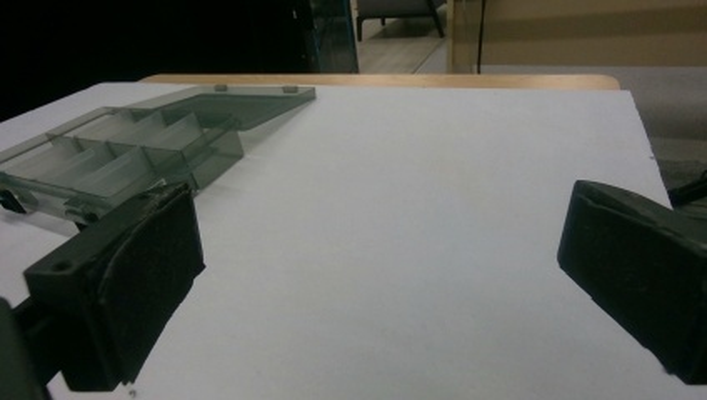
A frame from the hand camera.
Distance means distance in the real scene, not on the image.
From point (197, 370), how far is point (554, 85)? 43.8 cm.
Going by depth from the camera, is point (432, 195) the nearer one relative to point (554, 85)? Yep.
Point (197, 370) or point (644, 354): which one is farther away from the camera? Point (197, 370).
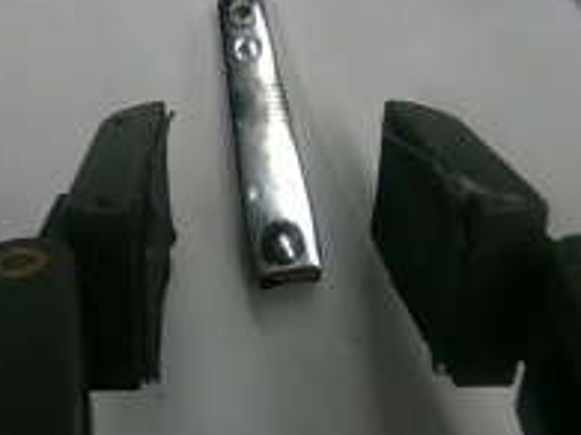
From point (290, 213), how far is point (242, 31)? 3.6 cm.
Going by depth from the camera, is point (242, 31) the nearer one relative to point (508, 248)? Nope.
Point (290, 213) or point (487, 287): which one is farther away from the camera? Point (290, 213).
